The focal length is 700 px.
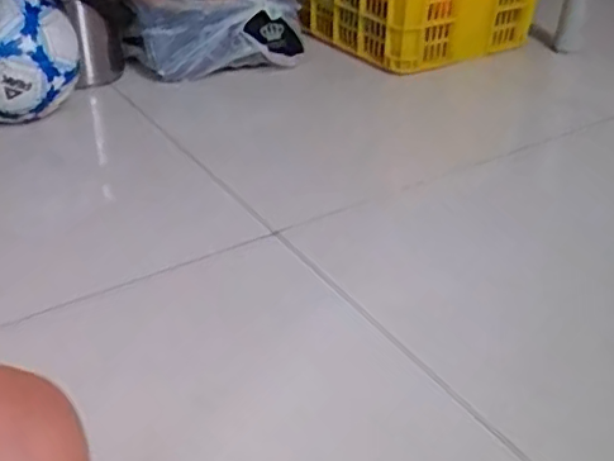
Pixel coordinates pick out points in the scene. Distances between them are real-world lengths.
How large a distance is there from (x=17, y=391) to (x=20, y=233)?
2.206ft

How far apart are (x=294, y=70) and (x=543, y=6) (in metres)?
0.462

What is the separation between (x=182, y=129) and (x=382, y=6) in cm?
42.3

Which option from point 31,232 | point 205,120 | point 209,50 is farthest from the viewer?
point 205,120

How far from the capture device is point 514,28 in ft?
3.922

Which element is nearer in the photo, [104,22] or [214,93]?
[104,22]

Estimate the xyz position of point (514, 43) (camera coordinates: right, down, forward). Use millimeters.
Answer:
(358, -323, 1213)

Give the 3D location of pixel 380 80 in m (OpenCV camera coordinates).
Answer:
(0.134, -0.274, 1.276)

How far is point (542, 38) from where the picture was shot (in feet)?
4.218

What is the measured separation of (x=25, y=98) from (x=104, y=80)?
0.762 feet

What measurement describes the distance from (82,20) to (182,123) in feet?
0.909

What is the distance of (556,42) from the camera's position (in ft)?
4.019

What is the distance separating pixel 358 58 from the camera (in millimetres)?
1300

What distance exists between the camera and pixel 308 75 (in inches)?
51.41

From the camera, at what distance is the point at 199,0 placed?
111.6 cm

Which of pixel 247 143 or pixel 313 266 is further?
pixel 247 143

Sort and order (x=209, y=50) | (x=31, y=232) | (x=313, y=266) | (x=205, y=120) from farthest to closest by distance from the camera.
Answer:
(x=205, y=120), (x=209, y=50), (x=31, y=232), (x=313, y=266)

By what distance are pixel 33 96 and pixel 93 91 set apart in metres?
0.235

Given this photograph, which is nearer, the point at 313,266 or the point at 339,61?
the point at 313,266

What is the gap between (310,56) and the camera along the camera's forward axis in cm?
133.7

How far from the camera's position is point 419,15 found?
3.724 feet

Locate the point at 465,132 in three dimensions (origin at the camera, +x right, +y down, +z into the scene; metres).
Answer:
(0.278, -0.173, 1.244)

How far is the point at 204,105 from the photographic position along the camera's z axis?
4.241 feet
